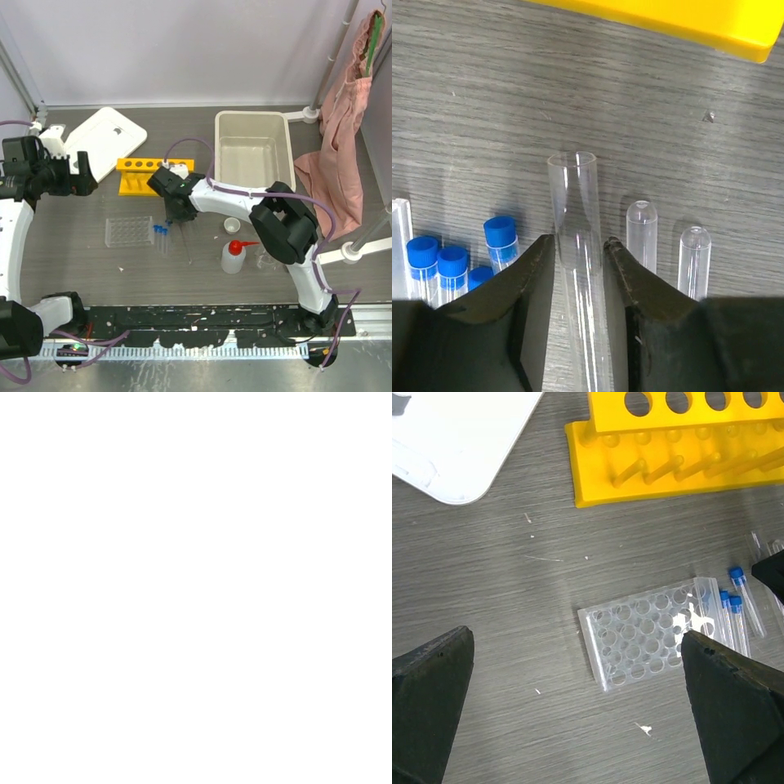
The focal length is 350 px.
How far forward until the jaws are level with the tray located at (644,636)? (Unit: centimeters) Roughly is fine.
11
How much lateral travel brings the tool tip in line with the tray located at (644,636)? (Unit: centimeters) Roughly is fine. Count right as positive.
+7
